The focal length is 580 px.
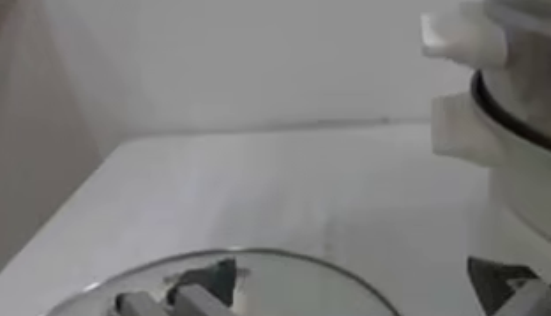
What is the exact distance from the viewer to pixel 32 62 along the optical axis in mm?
743

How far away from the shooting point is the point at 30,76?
2.464 feet

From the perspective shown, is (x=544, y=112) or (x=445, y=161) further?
(x=445, y=161)

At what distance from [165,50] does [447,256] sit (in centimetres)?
43.0

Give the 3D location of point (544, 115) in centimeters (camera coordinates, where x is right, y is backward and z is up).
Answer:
(13.5, -27.9, 2.1)

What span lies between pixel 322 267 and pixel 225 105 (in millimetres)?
335

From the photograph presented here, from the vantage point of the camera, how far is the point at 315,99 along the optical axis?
71.6 centimetres

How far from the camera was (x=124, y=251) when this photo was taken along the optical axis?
52.0cm

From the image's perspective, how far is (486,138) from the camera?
1.065ft

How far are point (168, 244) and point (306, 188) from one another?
14.7cm

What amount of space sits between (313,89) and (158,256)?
0.302m

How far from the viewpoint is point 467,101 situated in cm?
37.1

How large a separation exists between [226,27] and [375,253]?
351mm

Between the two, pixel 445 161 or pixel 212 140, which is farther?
pixel 212 140

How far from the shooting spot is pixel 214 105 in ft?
2.412

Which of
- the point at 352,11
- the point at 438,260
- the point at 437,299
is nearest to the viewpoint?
the point at 437,299

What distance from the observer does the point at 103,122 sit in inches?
30.10

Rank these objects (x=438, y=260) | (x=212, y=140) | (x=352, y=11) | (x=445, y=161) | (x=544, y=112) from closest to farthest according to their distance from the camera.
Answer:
(x=544, y=112), (x=438, y=260), (x=445, y=161), (x=352, y=11), (x=212, y=140)

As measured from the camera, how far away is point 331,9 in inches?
26.33

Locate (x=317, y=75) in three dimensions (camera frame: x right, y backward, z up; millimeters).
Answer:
(52, -703, 101)

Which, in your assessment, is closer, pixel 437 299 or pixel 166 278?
pixel 437 299

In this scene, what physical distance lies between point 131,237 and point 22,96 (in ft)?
1.096

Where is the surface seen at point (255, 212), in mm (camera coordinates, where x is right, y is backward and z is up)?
(-18, -553, -51)
